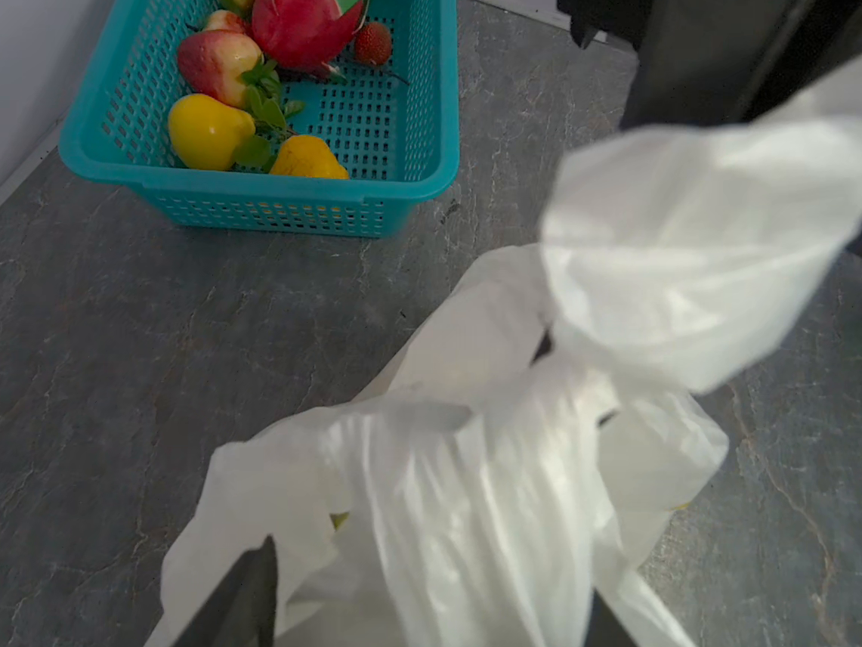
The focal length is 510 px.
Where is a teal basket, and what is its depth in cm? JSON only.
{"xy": [131, 102], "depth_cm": 38.9}
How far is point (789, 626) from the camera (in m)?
0.33
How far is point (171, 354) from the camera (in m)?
0.38
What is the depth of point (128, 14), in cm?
38.7
